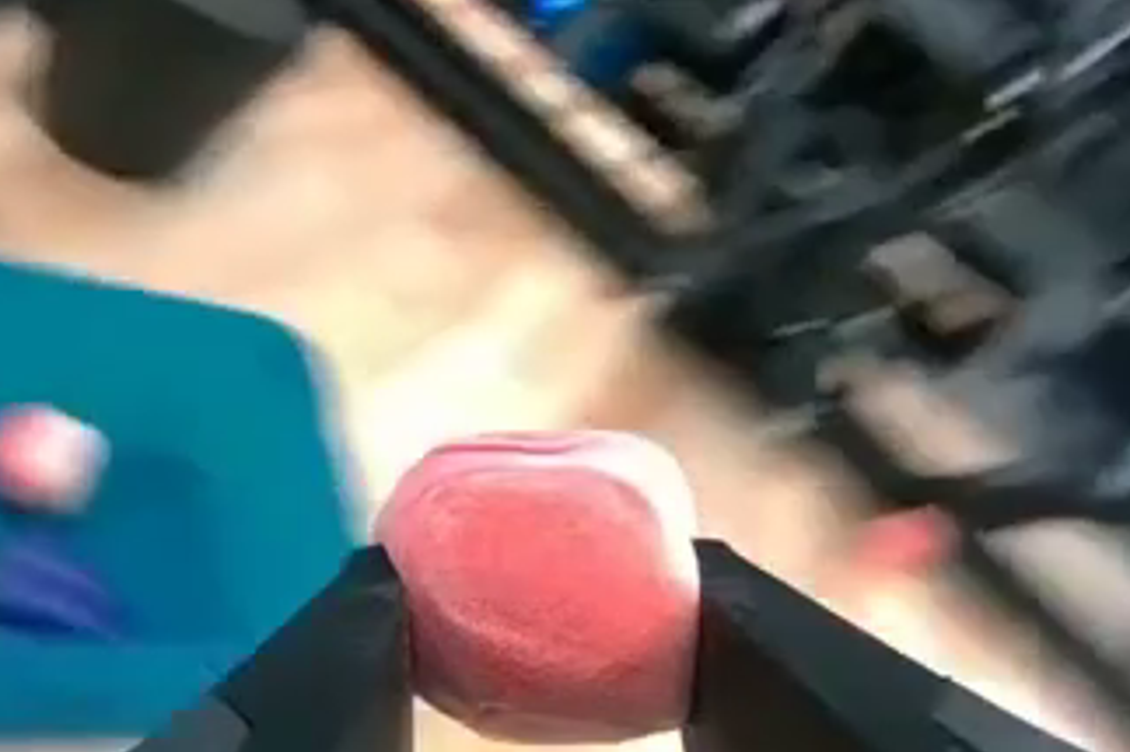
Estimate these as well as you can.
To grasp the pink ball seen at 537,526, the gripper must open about 24 millimetres.
